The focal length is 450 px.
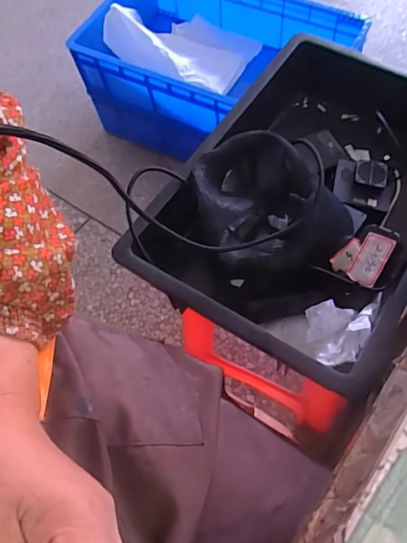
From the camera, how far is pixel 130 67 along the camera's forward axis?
114.8 cm

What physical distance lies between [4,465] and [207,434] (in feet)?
0.573

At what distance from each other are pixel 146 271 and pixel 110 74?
0.860 meters

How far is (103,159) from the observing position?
1415 mm

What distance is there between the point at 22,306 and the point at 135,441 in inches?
5.19

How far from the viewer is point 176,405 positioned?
37.2 cm

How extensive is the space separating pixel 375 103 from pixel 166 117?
68.8 cm

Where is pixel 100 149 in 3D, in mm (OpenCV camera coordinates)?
(-314, -373, 1419)

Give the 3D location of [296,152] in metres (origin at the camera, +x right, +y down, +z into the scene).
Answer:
(0.119, -0.150, 0.568)

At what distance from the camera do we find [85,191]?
4.584 ft

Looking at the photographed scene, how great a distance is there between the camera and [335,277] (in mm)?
513

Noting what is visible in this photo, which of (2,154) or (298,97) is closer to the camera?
(2,154)

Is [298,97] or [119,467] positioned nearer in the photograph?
[119,467]

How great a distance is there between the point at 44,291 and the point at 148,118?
1077mm

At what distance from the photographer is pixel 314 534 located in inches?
9.26

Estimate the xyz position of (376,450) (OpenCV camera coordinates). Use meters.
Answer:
(0.099, 0.102, 0.246)

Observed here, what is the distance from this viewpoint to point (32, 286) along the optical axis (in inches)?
11.14

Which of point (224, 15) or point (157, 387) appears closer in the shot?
point (157, 387)

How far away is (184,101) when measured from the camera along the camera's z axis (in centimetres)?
112.7

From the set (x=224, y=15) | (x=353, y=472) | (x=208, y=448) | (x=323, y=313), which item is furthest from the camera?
(x=224, y=15)

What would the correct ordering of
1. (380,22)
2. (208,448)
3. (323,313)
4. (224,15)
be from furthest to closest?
(380,22), (224,15), (323,313), (208,448)

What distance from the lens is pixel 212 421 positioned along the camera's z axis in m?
0.376

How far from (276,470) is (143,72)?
1.025 meters
